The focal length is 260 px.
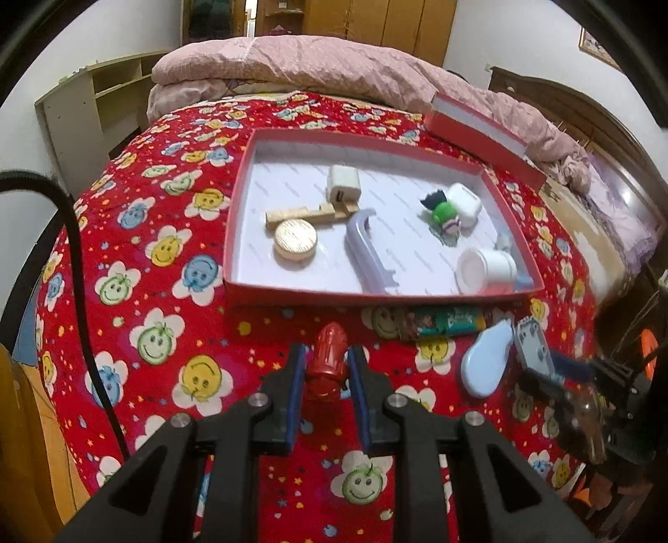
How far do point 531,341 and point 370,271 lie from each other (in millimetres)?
148

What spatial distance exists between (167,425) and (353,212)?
0.619 feet

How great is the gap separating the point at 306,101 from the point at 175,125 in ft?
0.862

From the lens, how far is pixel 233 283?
0.131 m

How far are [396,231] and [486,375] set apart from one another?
5.46 inches

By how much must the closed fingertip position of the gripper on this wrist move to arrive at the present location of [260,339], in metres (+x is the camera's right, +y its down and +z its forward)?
(-0.039, -0.001, 0.024)

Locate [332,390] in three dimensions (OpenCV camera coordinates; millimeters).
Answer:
(4, 46, 107)

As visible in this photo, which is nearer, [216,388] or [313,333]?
[216,388]

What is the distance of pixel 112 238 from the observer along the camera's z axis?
0.538 feet

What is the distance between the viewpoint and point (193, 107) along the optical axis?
41.0 cm

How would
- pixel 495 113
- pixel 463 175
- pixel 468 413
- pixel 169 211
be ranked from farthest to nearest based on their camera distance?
1. pixel 495 113
2. pixel 463 175
3. pixel 169 211
4. pixel 468 413

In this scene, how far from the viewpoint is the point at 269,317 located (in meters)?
0.162

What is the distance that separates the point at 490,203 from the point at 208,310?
1.040 ft

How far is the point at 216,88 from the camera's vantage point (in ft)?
1.707

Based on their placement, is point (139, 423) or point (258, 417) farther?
point (139, 423)

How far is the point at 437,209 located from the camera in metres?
0.214

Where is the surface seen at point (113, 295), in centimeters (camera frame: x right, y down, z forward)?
(-15.6, 0.7, 14.3)

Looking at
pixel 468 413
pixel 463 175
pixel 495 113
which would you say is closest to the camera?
pixel 468 413

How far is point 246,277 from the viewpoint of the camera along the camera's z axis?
0.169 meters

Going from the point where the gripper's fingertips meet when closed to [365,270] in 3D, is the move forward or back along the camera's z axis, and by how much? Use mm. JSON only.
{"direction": "forward", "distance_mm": 44}

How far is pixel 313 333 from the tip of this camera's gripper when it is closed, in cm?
3.2

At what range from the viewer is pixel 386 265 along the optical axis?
7.60 inches

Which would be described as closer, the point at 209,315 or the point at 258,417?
the point at 258,417

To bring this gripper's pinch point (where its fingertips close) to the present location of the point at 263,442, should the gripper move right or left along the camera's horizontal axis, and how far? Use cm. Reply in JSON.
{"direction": "left", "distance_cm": 1.8}

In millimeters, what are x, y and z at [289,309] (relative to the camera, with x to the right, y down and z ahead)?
(-22, 16, 166)

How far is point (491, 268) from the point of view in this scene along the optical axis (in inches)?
6.40

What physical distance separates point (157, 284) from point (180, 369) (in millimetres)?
65
